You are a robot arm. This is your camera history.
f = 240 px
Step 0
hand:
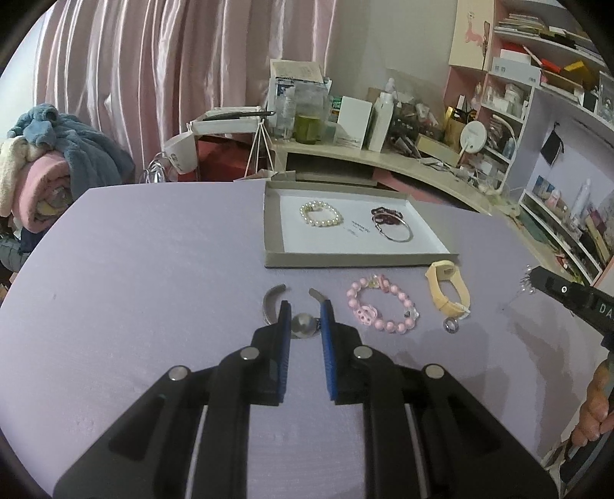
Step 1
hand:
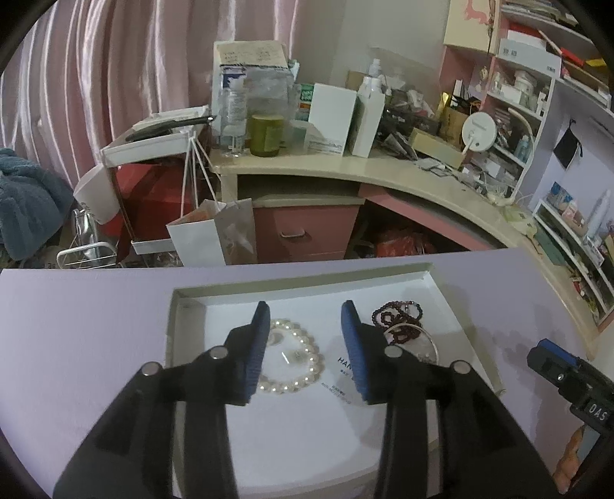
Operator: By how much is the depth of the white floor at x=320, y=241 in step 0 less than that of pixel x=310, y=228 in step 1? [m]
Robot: 0.331 metres
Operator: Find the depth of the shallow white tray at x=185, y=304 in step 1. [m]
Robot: 0.201 metres
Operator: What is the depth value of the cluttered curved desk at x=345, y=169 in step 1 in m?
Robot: 0.550 metres
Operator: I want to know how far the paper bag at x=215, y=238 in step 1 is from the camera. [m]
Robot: 0.458 metres
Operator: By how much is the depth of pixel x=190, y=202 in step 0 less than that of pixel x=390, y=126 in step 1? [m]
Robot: 0.364 metres
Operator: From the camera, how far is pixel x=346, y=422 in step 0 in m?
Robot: 0.160 metres
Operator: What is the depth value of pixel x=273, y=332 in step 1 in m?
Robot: 0.206 metres
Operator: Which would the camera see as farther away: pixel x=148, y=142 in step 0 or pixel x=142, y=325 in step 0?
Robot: pixel x=148, y=142 in step 0
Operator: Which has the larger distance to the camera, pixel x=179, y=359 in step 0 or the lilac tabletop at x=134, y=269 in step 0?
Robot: the lilac tabletop at x=134, y=269 in step 0
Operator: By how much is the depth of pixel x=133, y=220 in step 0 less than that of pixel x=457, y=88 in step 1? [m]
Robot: 0.441 metres
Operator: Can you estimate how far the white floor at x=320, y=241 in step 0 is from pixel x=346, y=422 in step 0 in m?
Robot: 0.242 metres
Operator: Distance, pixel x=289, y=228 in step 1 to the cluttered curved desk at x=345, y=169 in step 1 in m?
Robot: 0.222 metres
